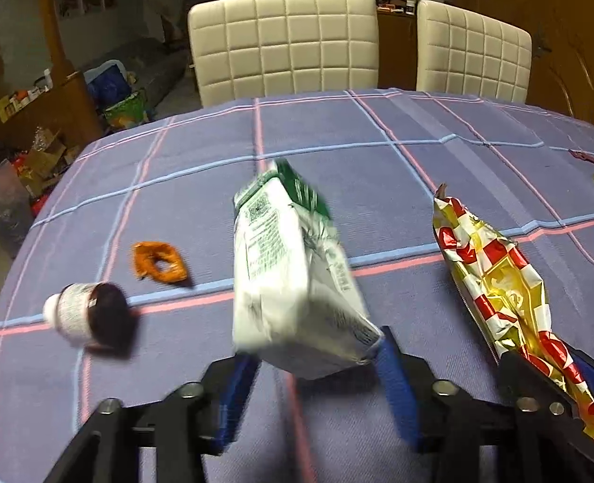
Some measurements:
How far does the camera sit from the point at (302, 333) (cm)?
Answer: Its depth is about 8.6 cm.
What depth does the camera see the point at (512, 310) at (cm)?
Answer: Depth: 11.7 cm.
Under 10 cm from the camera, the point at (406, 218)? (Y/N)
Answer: N
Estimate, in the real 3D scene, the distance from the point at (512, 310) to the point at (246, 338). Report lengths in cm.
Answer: I'd say 13.1 cm.
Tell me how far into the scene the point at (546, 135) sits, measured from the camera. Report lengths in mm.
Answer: The depth is 370 mm.
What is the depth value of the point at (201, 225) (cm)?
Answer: Close to 24.5 cm.
